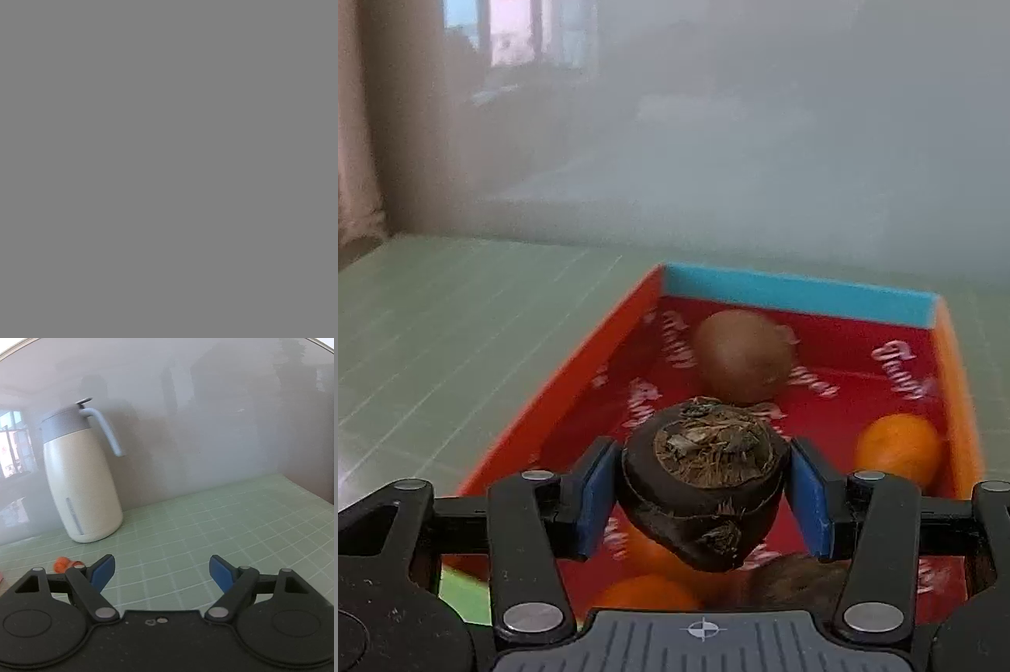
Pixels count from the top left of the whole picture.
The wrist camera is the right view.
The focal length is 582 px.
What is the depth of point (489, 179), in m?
0.57
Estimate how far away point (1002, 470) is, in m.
0.26
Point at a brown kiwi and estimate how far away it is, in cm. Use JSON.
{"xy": [742, 356], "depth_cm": 29.0}
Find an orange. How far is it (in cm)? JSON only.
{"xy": [897, 450], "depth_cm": 22.7}
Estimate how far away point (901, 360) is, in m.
0.32
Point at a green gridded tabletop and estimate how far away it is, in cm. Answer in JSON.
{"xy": [470, 318], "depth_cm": 39.6}
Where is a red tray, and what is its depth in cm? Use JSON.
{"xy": [579, 387], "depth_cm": 25.0}
